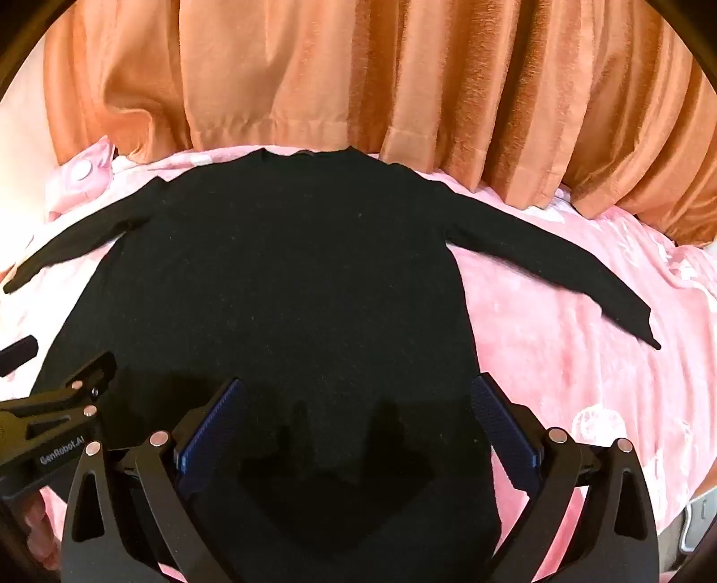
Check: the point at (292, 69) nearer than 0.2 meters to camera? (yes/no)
No
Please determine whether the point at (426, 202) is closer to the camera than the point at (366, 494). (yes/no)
No
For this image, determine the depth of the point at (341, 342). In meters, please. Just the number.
0.174
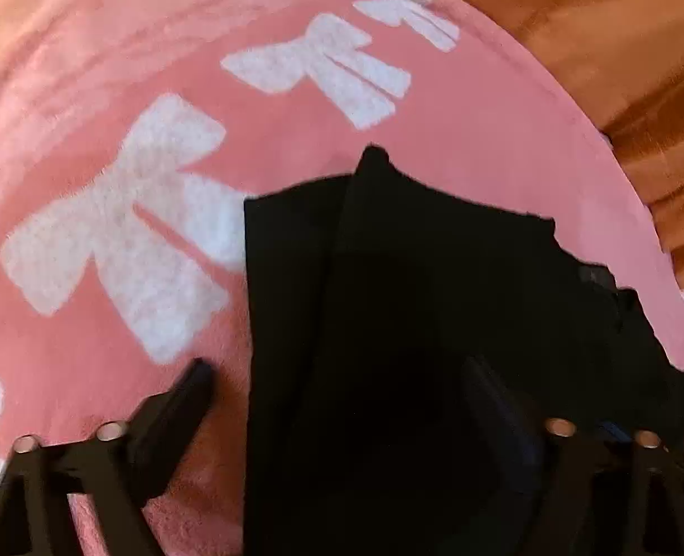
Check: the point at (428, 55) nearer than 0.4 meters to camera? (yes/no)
Yes
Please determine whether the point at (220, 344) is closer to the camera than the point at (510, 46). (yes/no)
Yes
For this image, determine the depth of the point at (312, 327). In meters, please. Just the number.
0.130
